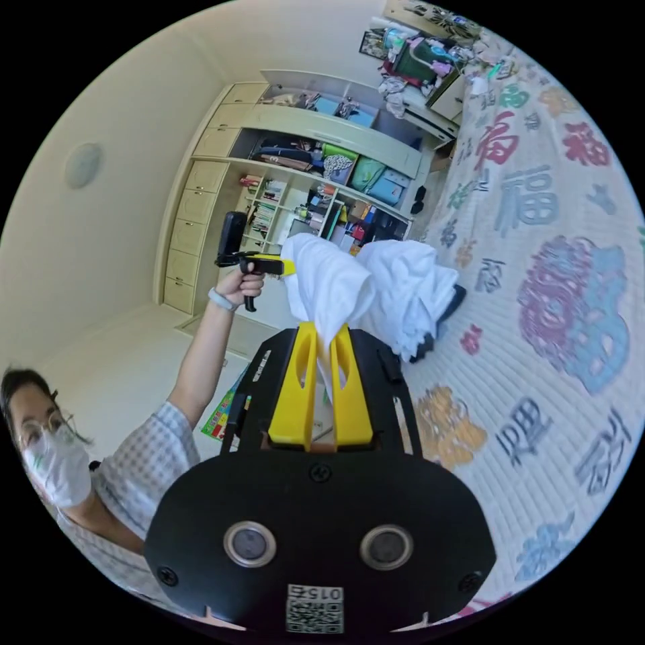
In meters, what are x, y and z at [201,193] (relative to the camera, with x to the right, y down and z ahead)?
(-1.562, -1.710, 1.759)

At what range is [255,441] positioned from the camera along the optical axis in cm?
5.6

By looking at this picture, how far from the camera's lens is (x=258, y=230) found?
2.21 m

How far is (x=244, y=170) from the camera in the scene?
1.75 metres

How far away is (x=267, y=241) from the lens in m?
2.21

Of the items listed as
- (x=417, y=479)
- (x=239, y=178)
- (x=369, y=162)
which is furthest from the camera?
(x=239, y=178)

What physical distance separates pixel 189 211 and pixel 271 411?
295.5 cm

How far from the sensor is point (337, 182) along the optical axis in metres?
1.64

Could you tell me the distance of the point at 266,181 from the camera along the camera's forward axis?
196.9cm

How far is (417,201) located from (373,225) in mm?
583

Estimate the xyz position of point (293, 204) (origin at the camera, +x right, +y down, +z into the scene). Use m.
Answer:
(-0.379, -1.561, 2.094)

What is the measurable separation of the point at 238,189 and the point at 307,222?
1144mm

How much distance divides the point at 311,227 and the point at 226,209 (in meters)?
1.22

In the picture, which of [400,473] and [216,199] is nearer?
[400,473]

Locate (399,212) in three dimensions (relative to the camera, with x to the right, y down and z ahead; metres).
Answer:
(0.788, -1.193, 1.664)

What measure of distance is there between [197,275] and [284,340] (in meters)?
2.79

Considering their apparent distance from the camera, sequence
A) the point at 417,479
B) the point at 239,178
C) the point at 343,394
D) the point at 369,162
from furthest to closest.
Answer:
the point at 239,178 > the point at 369,162 > the point at 343,394 > the point at 417,479

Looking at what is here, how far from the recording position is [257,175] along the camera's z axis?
185.8cm

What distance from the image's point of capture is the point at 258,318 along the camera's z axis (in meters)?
2.85

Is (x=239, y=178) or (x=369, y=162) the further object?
(x=239, y=178)

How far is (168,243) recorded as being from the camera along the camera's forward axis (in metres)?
1.98

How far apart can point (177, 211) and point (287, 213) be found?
1.57 m

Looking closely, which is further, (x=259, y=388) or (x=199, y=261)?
(x=199, y=261)
